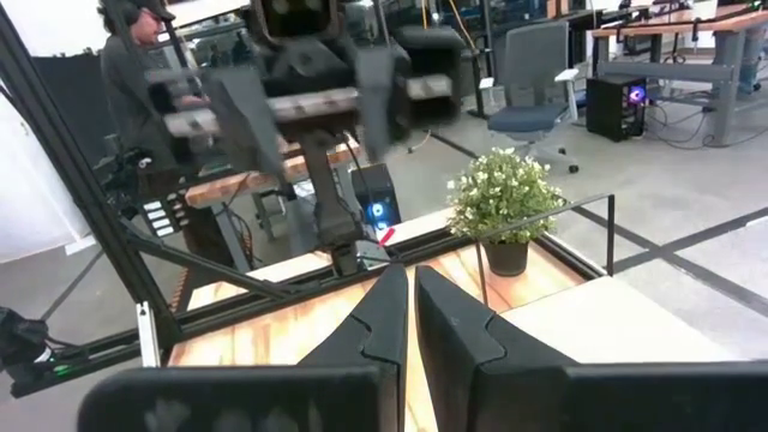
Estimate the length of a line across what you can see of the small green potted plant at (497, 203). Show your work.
Real span ≈ 16.4 cm
Endpoints: (458, 177), (541, 233)
Span in the image = √((541 - 458)² + (233 - 177)²) = 100 px
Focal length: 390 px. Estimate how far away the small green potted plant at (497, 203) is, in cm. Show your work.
Distance = focal length · real span / span in the image = 390 · 16.4 / 100 = 64.0 cm
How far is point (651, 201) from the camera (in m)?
2.71
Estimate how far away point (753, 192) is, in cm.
252.0
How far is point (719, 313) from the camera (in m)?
1.73
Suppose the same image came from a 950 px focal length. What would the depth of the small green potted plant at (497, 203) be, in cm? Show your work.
Distance = focal length · real span / span in the image = 950 · 16.4 / 100 = 155.8 cm
